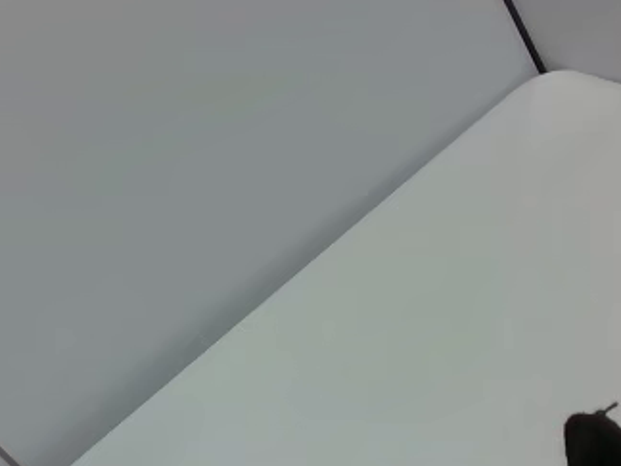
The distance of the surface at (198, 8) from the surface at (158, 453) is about 0.248 meters.
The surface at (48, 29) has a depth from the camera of 0.617 meters.
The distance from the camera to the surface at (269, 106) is 0.686 meters.
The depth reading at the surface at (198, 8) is 0.650 meters.
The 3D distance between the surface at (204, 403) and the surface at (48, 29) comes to 0.221 meters.
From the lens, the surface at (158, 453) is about 0.638 meters away.
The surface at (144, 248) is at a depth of 0.680 meters.
